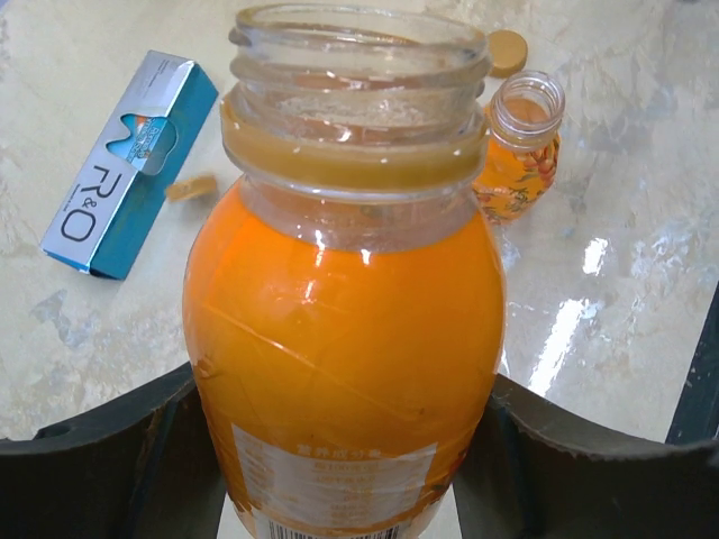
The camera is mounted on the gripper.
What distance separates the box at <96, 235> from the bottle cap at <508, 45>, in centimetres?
Straight line: 36.0 centimetres.
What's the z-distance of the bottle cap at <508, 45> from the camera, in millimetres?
That's 361 millimetres.
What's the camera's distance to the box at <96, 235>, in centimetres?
Roughly 32.3 centimetres from the viewpoint.
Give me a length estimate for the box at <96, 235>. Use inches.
Best guess, 7.4 inches.
